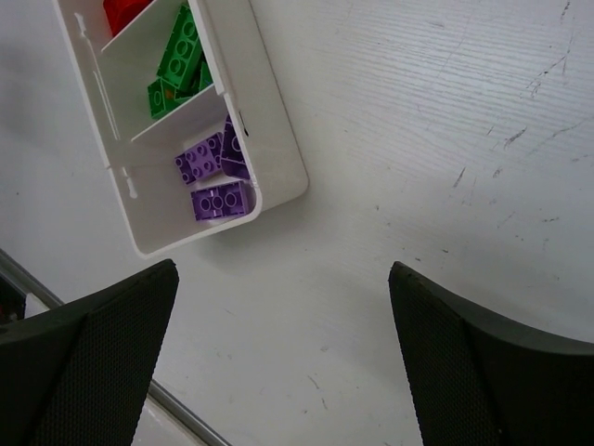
Q1. What's the camera depth reading for the spot at (548,431)? Answer in inches. Reply in plain English.
A1. Looking through the camera, the spot at (548,431) is about 2.4 inches away.

Q2. The spot at (303,374) is how far from the camera? Answer in inches. Reply in plain English.
A2. The scene depth at the spot at (303,374) is 14.1 inches.

Q3. is the spot at (453,360) behind the spot at (325,140) depth-wise
(yes/no)
A3. No.

Q4. Between the spot at (572,282) and the spot at (83,413), which is at greater depth? Reply in plain English.
A4. Measured from the camera, the farther of the spot at (572,282) and the spot at (83,413) is the spot at (572,282).

Q5. Range to the spot at (220,338)? Answer in inches. Reply in plain English.
A5. The photo places the spot at (220,338) at a depth of 15.9 inches.

Q6. Please compute the straight-line distance between the spot at (325,140) and the spot at (453,360). Answer in inches. Reply in plain English.
A6. The estimated distance from the spot at (453,360) to the spot at (325,140) is 9.7 inches.

